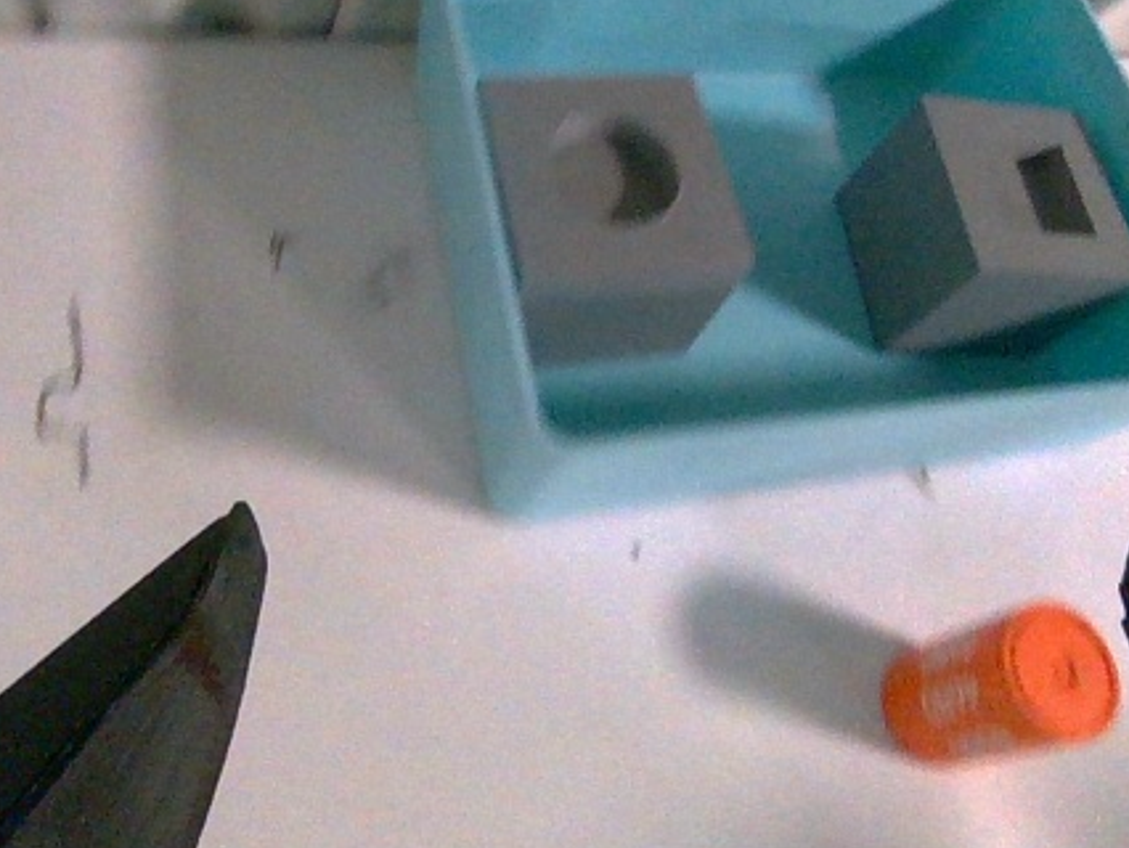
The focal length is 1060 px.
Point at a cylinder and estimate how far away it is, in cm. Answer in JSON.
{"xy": [1003, 679], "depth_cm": 34.8}
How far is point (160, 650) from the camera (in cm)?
7.9
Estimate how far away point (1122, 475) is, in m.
0.505
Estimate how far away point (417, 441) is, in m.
0.411
